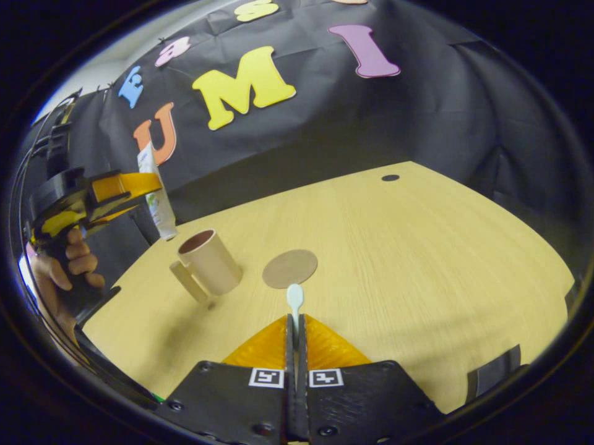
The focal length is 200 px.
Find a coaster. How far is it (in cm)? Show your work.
Pixel: (290, 267)
Edges: (263, 279), (316, 258)
Size in the image = √((316 - 263)² + (279 - 258)²) = 57 px
Actual size ≈ 9.2 cm
Depth = focal length · actual size / size in the image = 200 · 9.2 / 57 = 32.3 cm
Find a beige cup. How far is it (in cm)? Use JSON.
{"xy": [205, 261], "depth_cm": 26.4}
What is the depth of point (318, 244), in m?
0.347
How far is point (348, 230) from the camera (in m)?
0.361
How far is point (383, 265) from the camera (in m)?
0.247
